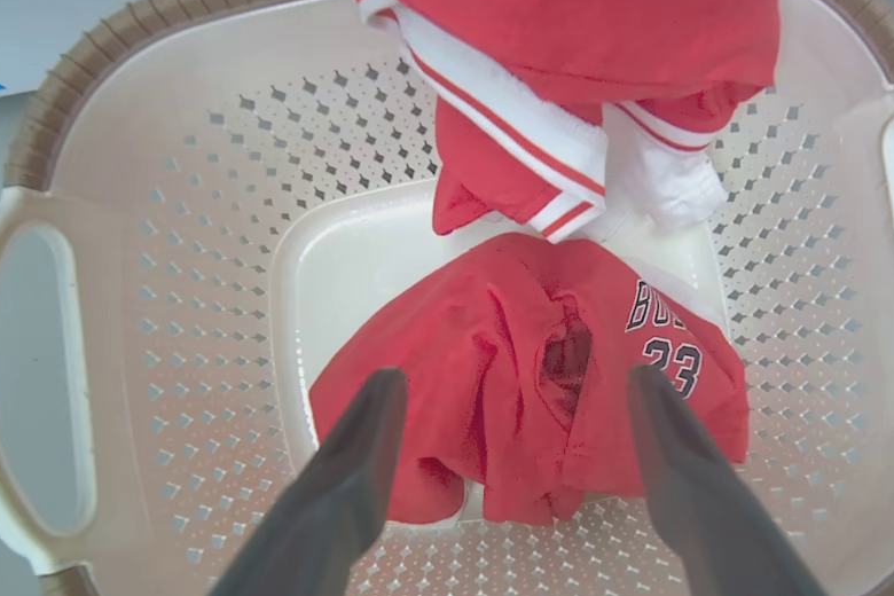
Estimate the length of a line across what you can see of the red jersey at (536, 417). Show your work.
True size ≈ 14.0 cm
Endpoints: (479, 244), (570, 517)
Size in pixels = √((570 − 479)² + (517 − 244)²) = 288 px
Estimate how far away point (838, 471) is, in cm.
22.2
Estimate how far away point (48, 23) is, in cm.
24.8
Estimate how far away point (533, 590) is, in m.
0.23
